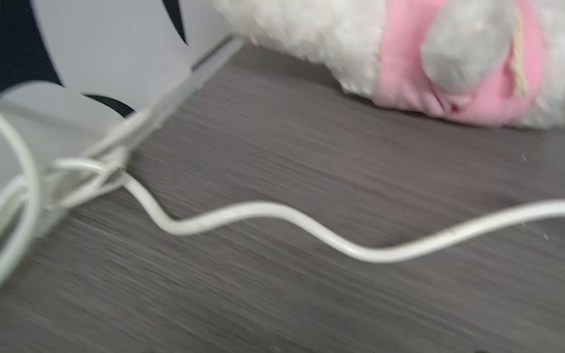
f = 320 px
[request] Which is at less depth: the surface at x=421, y=256 or the surface at x=82, y=14? Reply in plain English.
[reply] That would be the surface at x=421, y=256.
[request] How far apart are the surface at x=82, y=14 and the surface at x=303, y=265 in real space, point to point? Reply in plain English.
[reply] ~24.4 centimetres
[request] Tell me how far into the scene the surface at x=339, y=304 sits, measured from the camera. Reply in plain English.
[reply] Maybe 16.1 centimetres.
